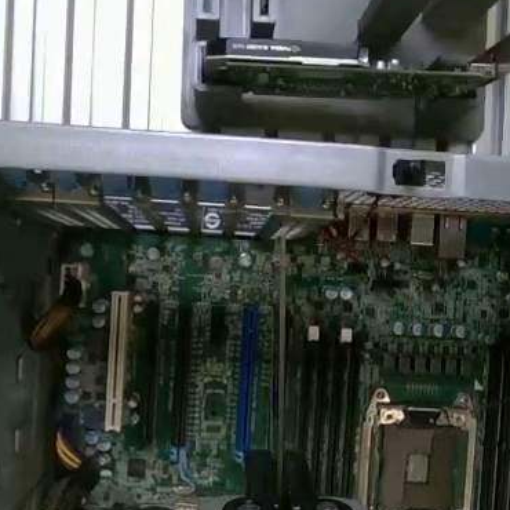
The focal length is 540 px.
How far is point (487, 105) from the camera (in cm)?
37.6
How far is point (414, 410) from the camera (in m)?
0.352
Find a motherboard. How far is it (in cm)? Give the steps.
Pixel: (403, 301)
Edges: (62, 368), (488, 366)
Size in pixels = sqrt((488 - 62)^2 + (368 - 366)^2) = 426 px
Actual size: about 27.5 cm
Distance = focal length * actual size / size in pixels = 540 * 27.5 / 426 = 34.9 cm
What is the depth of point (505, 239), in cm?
35.5
